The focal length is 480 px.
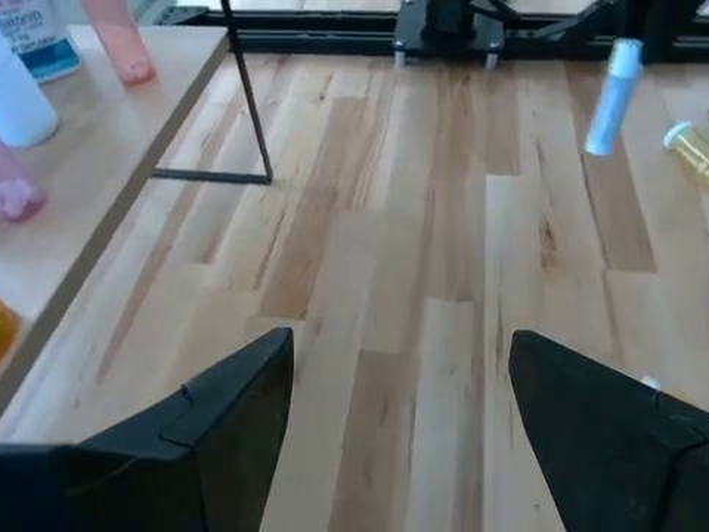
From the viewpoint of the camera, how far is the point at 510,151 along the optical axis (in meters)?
0.464

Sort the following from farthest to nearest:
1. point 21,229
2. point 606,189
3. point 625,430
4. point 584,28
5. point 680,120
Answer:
point 584,28
point 680,120
point 606,189
point 21,229
point 625,430

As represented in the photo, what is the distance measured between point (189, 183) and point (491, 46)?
364 mm

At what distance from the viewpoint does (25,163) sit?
0.876 ft

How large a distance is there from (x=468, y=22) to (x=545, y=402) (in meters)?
0.565

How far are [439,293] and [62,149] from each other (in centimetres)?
26.5

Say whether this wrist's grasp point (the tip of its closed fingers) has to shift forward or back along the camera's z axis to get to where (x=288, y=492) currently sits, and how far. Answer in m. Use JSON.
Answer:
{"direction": "forward", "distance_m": 0.182}

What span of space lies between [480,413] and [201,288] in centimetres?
23.6

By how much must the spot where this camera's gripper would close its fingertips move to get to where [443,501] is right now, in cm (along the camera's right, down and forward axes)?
(4.0, 12.0, 17.2)

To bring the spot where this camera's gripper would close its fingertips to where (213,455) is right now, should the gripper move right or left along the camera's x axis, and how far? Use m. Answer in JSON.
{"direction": "left", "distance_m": 0.032}

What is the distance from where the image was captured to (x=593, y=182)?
0.430m

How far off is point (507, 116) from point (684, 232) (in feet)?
0.675

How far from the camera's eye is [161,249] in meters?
0.421

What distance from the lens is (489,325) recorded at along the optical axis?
0.349 metres

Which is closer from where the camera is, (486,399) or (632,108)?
(486,399)

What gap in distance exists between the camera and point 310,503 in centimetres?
28.7

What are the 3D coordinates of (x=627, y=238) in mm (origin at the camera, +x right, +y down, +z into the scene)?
(226, -23, 388)

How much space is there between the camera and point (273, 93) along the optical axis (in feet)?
1.821

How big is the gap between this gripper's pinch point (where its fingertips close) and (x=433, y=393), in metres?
0.227

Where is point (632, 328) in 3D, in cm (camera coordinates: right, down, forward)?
(20.2, 4.5, 33.8)

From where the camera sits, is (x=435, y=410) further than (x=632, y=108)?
No

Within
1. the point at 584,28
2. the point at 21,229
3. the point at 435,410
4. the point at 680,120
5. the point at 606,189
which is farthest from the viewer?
the point at 584,28

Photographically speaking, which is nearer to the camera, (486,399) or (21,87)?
(21,87)

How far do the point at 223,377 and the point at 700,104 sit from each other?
0.590 metres

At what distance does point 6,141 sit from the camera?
0.893 feet

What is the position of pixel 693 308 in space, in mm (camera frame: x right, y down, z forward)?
(251, 31, 344)

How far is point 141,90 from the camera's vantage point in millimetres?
304
